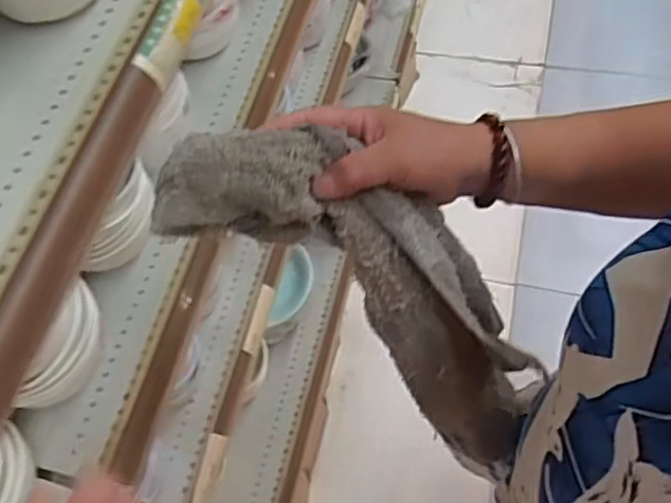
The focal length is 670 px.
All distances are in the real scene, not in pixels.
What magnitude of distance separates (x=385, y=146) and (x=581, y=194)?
138 mm

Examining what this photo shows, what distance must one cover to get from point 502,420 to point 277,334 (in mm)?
697

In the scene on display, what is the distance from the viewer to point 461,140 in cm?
42.1

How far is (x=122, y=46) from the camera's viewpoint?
1.724ft

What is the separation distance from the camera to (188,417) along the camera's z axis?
883 millimetres

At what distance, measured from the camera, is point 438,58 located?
5.652 ft

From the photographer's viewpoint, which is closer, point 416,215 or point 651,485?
point 651,485

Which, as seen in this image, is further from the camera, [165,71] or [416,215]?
[165,71]

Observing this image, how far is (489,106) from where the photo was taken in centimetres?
164.2

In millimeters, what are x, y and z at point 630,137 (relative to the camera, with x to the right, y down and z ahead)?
(182, -72, 422)

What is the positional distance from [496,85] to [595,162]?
130.2cm

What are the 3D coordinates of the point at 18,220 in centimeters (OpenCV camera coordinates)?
(-22.3, -2.2, 46.2)

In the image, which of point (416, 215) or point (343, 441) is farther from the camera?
point (343, 441)

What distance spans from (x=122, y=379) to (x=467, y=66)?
4.178 ft

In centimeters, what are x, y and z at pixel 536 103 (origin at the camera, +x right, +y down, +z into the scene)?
(49.7, -37.0, 167.2)

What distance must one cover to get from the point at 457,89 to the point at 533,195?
4.122 feet

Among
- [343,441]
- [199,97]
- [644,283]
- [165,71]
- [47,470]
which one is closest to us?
[644,283]

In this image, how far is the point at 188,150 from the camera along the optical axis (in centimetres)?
39.6

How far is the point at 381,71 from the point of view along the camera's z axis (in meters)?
1.429

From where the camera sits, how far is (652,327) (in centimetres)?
28.2

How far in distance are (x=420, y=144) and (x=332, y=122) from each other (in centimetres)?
5.6

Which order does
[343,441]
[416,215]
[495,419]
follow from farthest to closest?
[343,441]
[495,419]
[416,215]

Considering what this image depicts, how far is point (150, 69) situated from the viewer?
20.84 inches
